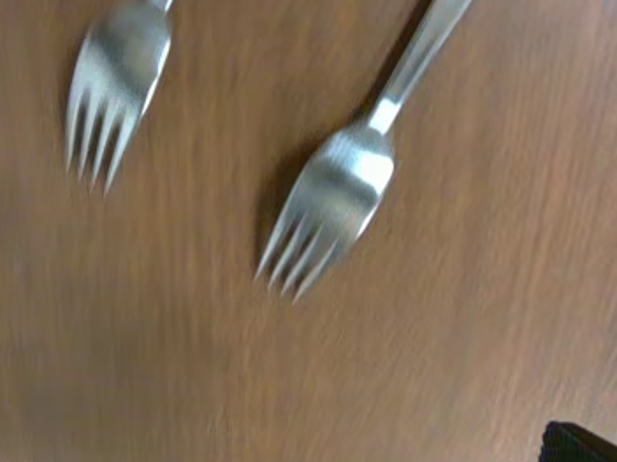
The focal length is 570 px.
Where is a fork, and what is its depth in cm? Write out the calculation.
Location: (125, 48)
Edges: (87, 35), (163, 61)
Size in pixels = √((163 - 87)² + (61 - 35)²) = 80 px
Real size ≈ 2.6 cm
Depth = focal length · real size / size in pixels = 570 · 2.6 / 80 = 18.5 cm
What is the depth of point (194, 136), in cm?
20.0
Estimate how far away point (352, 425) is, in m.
0.228
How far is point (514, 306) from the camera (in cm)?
20.0
